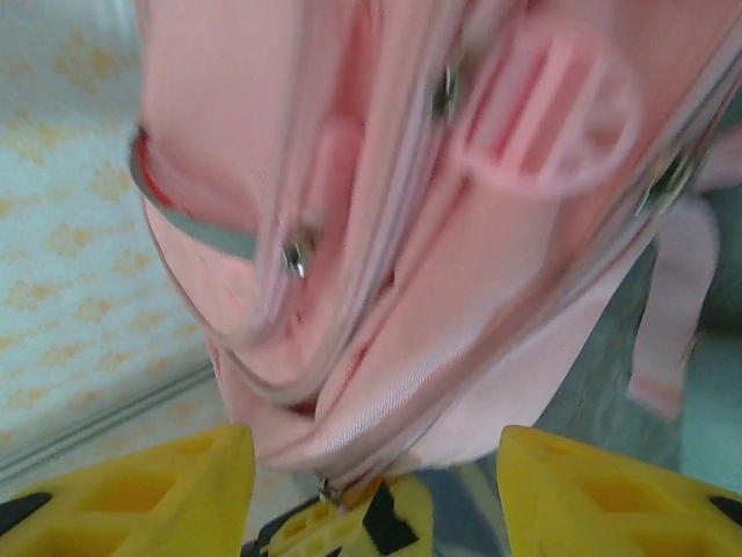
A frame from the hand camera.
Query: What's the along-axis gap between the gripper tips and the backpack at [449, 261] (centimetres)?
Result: 4.3 cm or so.
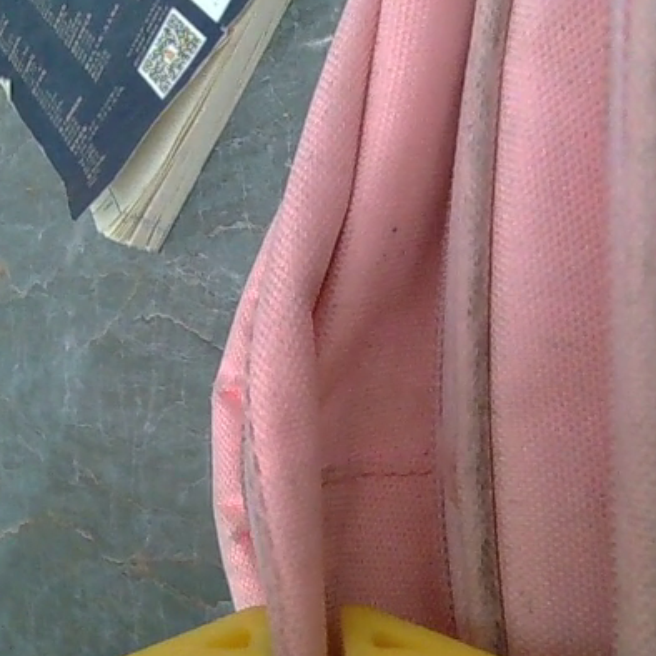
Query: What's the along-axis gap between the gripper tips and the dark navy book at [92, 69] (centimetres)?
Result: 20.8 cm or so.
